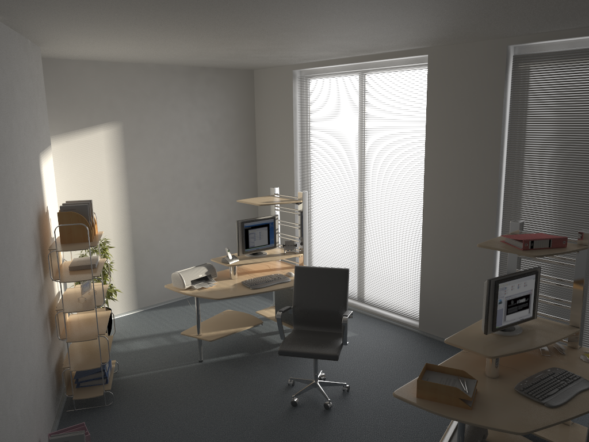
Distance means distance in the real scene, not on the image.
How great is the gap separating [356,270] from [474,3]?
378 centimetres

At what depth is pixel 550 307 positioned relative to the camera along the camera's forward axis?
458 centimetres

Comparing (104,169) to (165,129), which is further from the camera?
(165,129)

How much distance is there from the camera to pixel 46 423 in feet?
12.4

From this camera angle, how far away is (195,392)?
4.46 meters

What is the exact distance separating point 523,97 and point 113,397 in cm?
438

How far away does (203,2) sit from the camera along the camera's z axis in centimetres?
286

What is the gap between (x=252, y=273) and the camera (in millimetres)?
5414

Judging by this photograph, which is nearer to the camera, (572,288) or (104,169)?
(572,288)

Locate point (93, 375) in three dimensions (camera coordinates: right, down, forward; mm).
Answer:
(-1712, 1316, 4345)

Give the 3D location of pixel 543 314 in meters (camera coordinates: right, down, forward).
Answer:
(1.82, 0.68, 3.72)

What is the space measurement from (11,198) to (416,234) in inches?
157

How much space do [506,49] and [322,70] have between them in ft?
7.87

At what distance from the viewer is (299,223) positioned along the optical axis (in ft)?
18.1

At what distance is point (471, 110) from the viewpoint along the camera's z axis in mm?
4778

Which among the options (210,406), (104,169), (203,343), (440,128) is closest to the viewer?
(210,406)

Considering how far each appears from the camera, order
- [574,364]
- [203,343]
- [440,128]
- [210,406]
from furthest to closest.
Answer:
1. [203,343]
2. [440,128]
3. [210,406]
4. [574,364]

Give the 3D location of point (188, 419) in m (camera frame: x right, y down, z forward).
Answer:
(-0.85, 1.58, 4.07)

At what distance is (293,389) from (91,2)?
11.0 feet

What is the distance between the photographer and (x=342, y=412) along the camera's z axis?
13.5ft

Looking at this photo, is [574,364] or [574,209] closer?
[574,364]

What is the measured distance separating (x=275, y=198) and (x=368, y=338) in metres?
1.81

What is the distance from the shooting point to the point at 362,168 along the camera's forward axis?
19.6 feet
